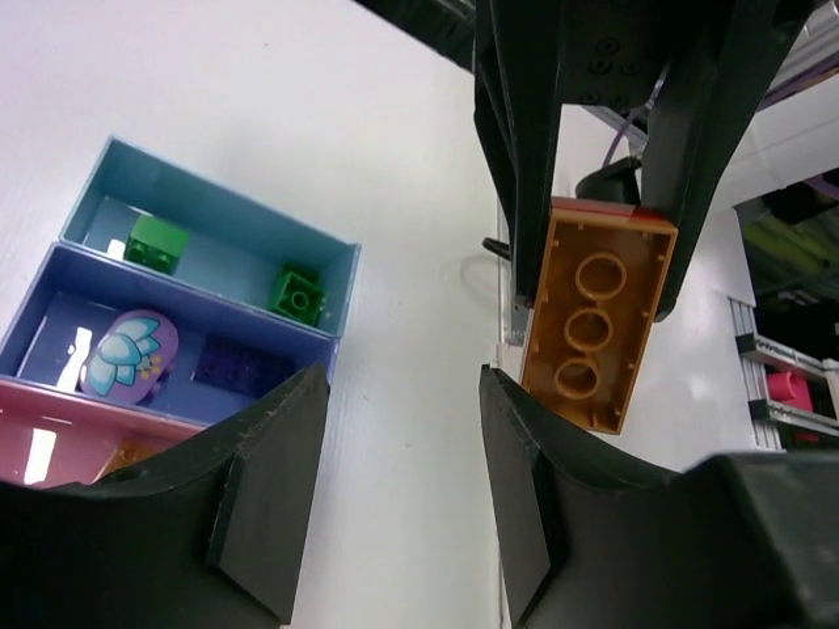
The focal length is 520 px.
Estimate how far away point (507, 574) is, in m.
0.114
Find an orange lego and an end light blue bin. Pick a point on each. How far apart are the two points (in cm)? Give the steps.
Orange lego: pixel (607, 252), depth ≈ 13.6 cm
End light blue bin: pixel (240, 245), depth ≈ 38.6 cm
Gap in the image plane ≈ 19.1 cm
Depth gap = 38.6 - 13.6 = 25.0 cm
Straight-line distance = √(gap in the image plane² + depth gap²) = √(19.1² + 25.0²) = 31.5 cm
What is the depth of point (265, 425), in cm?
10.0
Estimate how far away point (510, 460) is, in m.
0.106
